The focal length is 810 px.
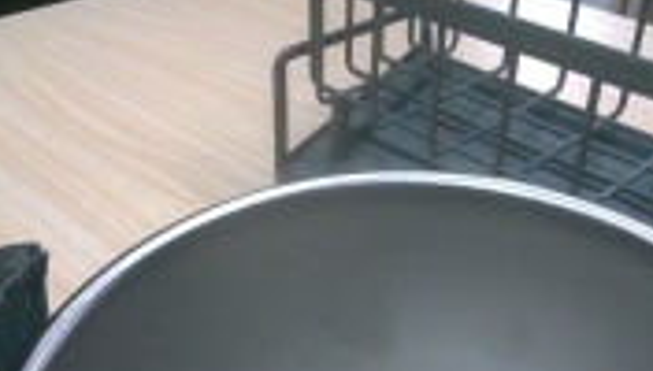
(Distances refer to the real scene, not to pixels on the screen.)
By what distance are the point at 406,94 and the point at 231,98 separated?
0.128m

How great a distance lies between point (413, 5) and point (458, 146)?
7.7cm

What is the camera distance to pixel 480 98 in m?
0.325

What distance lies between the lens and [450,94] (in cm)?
33.1

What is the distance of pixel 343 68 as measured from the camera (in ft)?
1.502

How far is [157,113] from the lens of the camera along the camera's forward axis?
0.406 metres

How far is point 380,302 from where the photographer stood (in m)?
0.099

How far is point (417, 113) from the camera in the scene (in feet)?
1.128

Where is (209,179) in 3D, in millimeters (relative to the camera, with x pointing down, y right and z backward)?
(-2, -51, -352)

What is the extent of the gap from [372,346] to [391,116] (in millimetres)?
246

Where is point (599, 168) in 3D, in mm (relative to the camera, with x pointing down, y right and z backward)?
(-6, 96, -284)

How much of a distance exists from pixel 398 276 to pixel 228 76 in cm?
35.9

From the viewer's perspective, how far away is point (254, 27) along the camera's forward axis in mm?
507

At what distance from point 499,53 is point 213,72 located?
6.68 inches

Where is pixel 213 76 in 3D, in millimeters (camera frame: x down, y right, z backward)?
(-60, -62, -445)

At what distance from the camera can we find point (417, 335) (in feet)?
0.330

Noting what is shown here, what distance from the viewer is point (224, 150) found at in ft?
1.231
